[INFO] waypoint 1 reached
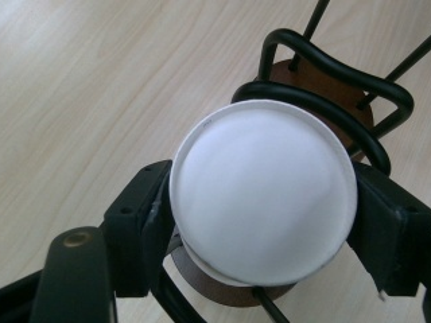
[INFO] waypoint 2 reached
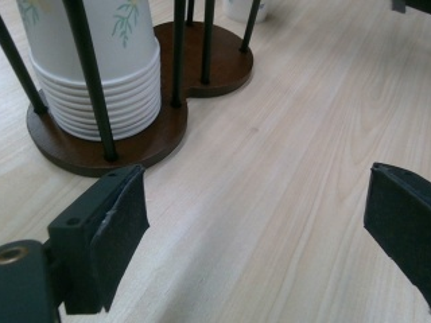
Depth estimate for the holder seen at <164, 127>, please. 0.207m
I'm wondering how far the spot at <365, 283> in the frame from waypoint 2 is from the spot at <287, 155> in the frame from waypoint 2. 0.098m
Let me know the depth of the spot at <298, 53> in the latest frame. 0.310m
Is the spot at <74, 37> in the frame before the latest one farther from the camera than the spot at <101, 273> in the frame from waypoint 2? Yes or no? Yes
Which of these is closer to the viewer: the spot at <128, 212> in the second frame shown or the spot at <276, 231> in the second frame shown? The spot at <128, 212> in the second frame shown
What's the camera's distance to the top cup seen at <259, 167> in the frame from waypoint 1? 0.081m
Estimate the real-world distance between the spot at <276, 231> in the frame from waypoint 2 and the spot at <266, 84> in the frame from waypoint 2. 0.146m
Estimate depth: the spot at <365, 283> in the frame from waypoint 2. 0.165m
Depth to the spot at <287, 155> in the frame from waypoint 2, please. 0.219m
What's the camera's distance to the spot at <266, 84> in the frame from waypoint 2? 0.269m
